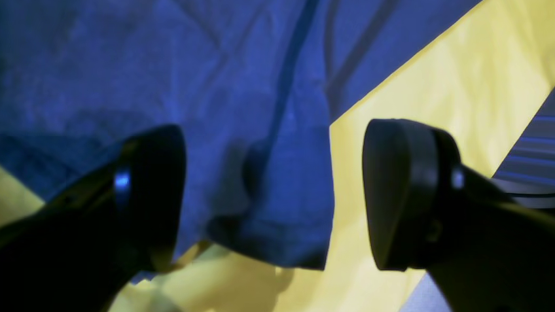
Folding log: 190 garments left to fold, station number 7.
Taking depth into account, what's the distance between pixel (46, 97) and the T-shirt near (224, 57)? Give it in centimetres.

about 6.9cm

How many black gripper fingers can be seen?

Two

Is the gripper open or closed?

Open

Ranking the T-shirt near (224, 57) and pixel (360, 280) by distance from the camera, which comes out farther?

pixel (360, 280)

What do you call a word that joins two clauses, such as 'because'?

A conjunction

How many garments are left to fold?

190 garments

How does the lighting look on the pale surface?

It has a warm, yellowish light on it.

